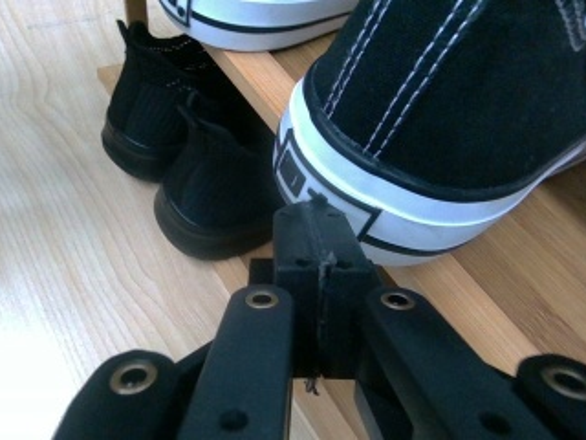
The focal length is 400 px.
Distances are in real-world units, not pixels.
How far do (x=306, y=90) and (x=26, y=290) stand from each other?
0.262 metres

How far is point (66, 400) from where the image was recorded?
0.249m

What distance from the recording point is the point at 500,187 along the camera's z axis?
12.3cm

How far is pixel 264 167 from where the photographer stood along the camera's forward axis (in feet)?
0.894

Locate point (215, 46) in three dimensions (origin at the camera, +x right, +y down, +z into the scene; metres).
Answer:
(-0.035, -0.077, 0.174)

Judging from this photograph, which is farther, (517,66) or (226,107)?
(226,107)

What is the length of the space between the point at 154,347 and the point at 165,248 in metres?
0.081

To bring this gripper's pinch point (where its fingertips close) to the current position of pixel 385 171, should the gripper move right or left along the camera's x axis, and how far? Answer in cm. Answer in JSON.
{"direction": "right", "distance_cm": 2.7}

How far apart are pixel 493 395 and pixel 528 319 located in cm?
10.3

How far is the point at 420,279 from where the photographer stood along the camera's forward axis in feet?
0.445

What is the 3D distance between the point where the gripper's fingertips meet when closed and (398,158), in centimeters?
4.0

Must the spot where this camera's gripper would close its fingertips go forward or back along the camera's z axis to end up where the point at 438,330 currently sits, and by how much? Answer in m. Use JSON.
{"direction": "back", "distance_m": 0.046}

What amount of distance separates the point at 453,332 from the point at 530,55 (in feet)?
0.262

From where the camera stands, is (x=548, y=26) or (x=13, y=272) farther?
(x=13, y=272)

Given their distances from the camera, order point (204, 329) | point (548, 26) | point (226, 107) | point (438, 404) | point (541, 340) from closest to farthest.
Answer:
1. point (438, 404)
2. point (548, 26)
3. point (541, 340)
4. point (226, 107)
5. point (204, 329)

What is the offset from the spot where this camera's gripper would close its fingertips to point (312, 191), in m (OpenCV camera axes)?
(0.005, -0.015, 0.012)

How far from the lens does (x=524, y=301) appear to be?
14.5 cm

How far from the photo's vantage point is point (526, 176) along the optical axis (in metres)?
0.125

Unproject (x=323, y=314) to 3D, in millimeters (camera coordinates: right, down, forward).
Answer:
(6, 19, 83)

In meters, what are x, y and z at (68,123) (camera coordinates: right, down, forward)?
(-0.214, -0.092, 0.365)

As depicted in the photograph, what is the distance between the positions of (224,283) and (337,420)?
13.0 centimetres

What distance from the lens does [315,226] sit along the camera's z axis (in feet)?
0.334

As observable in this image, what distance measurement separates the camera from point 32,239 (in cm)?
29.8

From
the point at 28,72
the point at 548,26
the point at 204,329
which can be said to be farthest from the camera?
the point at 28,72

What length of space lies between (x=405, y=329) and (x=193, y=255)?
256mm

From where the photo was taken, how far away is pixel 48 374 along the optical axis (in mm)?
254

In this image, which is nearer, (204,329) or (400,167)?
(400,167)
